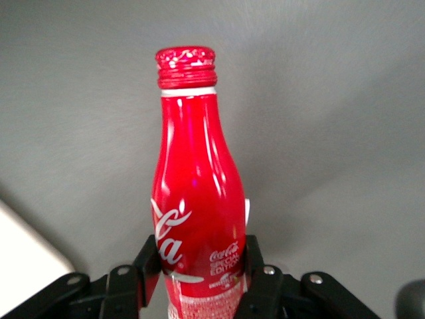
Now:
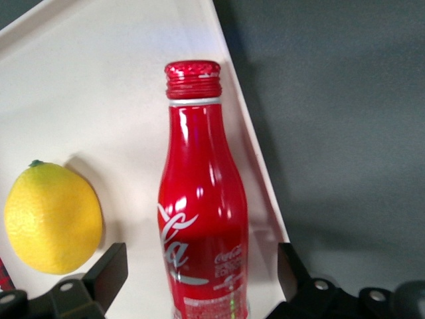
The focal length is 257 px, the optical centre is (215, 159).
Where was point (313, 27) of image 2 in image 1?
out of view
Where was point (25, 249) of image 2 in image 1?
out of view
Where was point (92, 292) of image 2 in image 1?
on the gripper
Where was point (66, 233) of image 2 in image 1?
out of view
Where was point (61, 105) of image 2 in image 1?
out of view
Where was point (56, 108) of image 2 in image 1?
out of view
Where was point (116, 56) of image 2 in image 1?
out of view
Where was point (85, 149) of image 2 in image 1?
out of view
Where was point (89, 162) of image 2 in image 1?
out of view
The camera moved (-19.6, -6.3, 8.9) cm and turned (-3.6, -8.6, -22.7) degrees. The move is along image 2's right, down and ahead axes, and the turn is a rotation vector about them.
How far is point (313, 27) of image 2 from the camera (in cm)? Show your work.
Same point in image 1: out of view, so can't triangulate
Estimated depth ~ 13.9 cm
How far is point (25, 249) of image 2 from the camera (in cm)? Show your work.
Same point in image 1: out of view, so can't triangulate
Estimated depth ~ 16.7 cm
